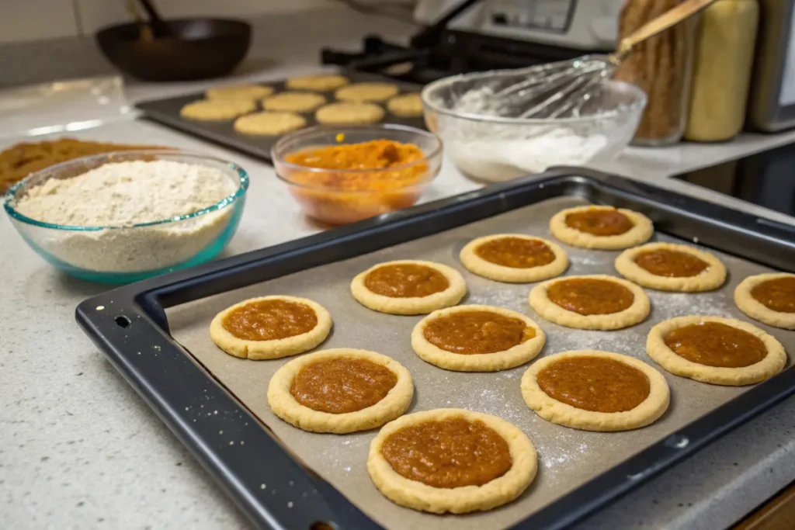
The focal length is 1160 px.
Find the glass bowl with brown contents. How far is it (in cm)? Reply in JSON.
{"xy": [357, 169], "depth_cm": 91.7}
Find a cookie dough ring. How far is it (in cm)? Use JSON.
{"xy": [458, 494], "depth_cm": 64.2}
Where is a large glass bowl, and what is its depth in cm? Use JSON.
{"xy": [529, 135], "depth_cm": 96.9}
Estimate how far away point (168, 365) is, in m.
0.694
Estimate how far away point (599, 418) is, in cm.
69.3
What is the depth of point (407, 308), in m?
0.803
